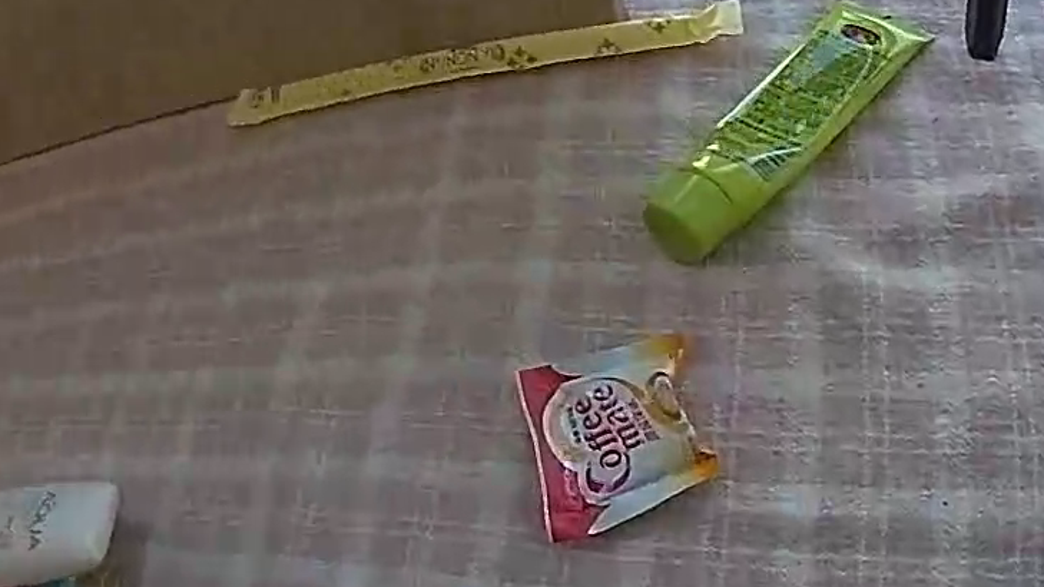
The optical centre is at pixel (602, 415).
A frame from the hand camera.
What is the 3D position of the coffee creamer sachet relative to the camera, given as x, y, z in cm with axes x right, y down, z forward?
(0.2, 0.8, 28.4)
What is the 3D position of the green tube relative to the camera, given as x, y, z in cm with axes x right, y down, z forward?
(6.7, -11.5, 31.5)
